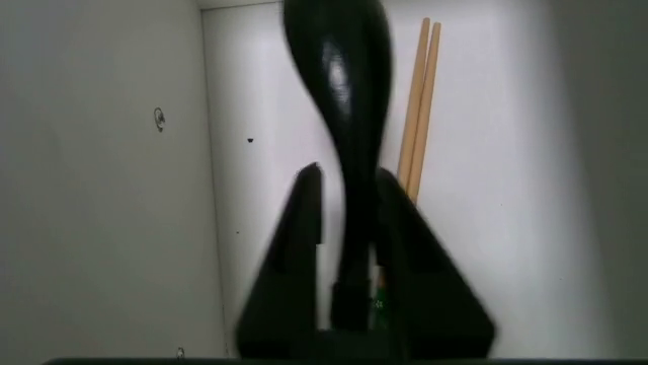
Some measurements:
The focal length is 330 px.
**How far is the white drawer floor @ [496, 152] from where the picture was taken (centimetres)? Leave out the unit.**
18.3

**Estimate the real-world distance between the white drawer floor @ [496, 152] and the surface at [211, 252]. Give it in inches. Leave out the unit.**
6.6

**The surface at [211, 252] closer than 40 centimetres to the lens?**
Yes

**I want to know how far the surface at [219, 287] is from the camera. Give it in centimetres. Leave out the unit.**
18.3

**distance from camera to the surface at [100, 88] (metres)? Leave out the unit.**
0.105

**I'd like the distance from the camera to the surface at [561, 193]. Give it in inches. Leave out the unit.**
7.0

